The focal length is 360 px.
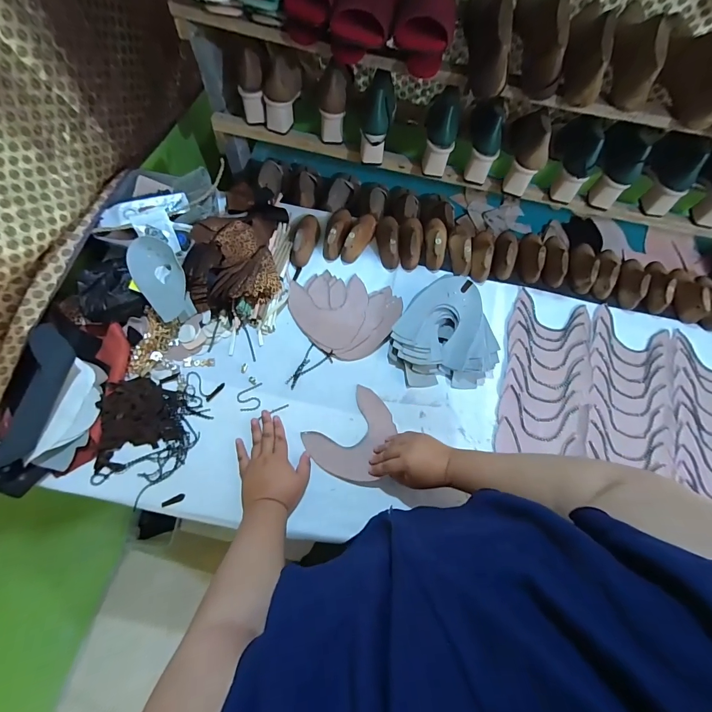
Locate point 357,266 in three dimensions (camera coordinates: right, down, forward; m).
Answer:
(0.004, -0.202, 0.799)

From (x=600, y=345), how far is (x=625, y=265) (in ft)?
0.76

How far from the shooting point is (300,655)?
220mm

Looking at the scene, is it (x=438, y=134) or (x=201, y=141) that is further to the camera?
(x=201, y=141)

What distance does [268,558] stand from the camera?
444 millimetres

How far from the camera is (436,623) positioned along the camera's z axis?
0.21 m

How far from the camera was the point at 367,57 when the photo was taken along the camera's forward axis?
23.47 inches

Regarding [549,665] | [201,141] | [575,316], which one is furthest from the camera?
[201,141]

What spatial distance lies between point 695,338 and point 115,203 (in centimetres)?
127.2

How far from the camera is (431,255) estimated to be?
0.78 meters

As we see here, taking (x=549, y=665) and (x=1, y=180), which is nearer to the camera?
(x=549, y=665)

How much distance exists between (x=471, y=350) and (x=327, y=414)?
0.991 feet

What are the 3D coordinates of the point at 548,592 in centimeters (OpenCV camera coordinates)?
(11.6, 14.3, 21.4)

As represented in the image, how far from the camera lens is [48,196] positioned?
0.62 meters

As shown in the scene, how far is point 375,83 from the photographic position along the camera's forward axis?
26.85 inches

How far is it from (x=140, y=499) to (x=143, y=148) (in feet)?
2.58

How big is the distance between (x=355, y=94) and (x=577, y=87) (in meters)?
0.46

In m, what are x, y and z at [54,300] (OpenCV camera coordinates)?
(-0.562, -0.103, 0.661)

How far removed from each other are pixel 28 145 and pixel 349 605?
0.81 meters

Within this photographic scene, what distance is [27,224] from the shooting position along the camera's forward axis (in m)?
0.60

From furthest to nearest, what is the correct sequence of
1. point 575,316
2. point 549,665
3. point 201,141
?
point 201,141, point 575,316, point 549,665

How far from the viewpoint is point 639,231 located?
41.65 inches
